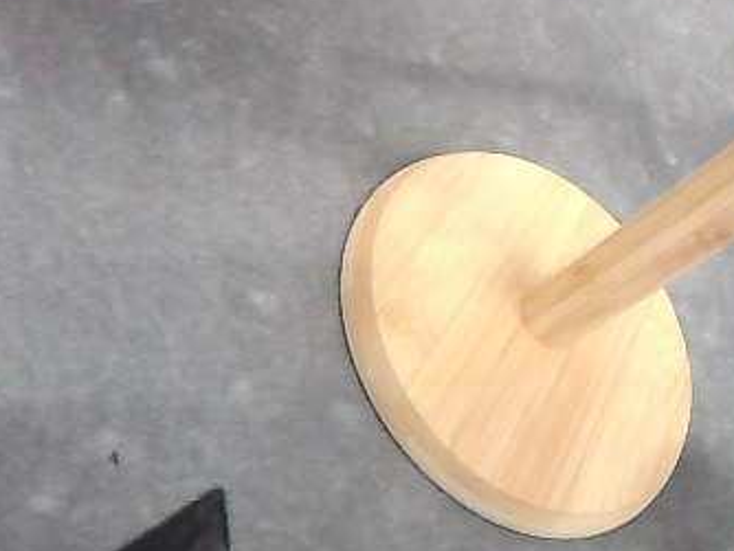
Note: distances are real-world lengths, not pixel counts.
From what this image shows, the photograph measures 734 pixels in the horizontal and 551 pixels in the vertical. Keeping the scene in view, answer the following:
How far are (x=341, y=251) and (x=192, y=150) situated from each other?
0.06 meters

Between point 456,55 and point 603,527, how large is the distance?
8.29 inches

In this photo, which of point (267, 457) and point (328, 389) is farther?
point (328, 389)

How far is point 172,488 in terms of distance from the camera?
285 millimetres

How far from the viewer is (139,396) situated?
294 millimetres

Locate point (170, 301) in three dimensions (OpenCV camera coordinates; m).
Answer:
(-0.058, 0.008, 0.312)

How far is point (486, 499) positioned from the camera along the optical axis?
1.055ft

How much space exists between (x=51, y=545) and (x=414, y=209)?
163 mm

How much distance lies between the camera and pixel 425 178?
371 mm

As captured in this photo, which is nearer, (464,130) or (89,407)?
(89,407)

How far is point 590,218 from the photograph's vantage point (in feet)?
1.33

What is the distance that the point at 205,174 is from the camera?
1.118 feet

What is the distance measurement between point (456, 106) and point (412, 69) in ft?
0.08

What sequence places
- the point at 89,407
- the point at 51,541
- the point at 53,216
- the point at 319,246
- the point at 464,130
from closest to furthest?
the point at 51,541 < the point at 89,407 < the point at 53,216 < the point at 319,246 < the point at 464,130

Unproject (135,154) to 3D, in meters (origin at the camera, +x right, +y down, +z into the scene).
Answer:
(-0.072, -0.038, 0.331)

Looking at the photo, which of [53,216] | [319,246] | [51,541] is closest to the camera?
[51,541]

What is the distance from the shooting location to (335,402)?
0.32 meters

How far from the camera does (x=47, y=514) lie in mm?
268

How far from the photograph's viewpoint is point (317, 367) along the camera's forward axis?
326mm

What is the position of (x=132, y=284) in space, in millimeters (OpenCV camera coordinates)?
(-68, 3, 310)

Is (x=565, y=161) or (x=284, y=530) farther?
(x=565, y=161)

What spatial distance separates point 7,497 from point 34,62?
0.14 m

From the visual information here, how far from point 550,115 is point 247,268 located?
0.18 m
